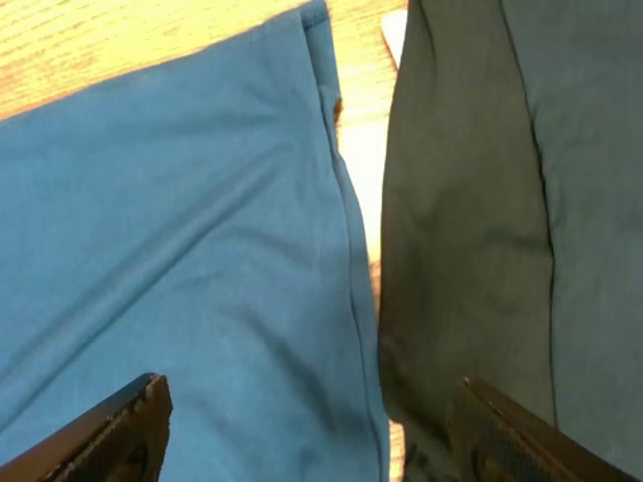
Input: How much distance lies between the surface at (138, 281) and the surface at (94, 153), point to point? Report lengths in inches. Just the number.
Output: 3.6
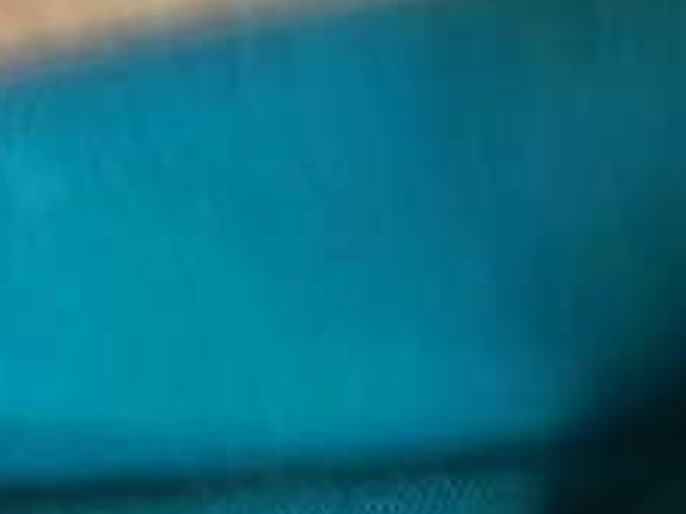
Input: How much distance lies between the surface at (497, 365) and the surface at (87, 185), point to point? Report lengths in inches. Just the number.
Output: 1.9
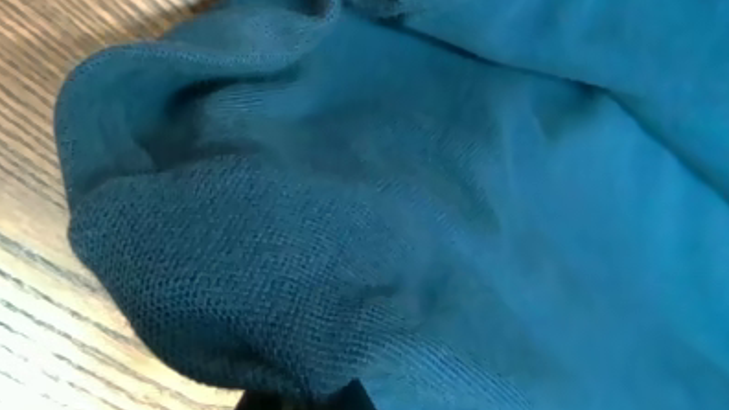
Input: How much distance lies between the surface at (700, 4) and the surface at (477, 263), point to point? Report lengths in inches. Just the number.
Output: 5.4
